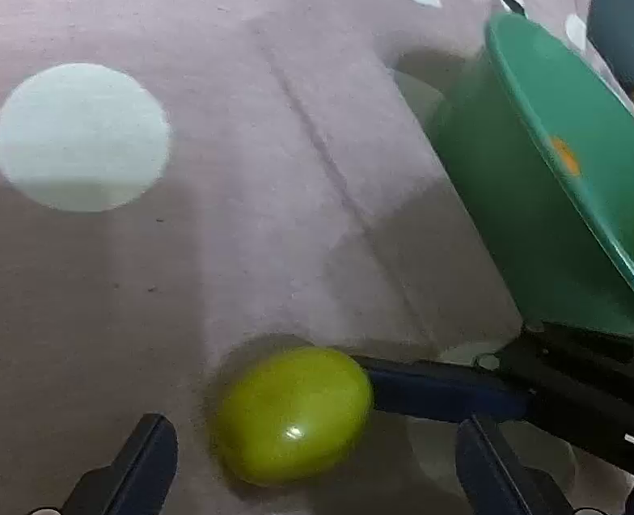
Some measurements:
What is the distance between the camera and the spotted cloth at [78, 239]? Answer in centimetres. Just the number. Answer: 14.7
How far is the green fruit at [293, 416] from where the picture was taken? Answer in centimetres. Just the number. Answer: 12.0
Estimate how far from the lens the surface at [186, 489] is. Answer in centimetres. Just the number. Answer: 12.7
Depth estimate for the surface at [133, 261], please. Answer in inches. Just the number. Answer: 6.0
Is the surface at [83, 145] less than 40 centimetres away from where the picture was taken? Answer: Yes.
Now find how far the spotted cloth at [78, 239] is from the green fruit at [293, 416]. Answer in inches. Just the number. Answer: 3.5
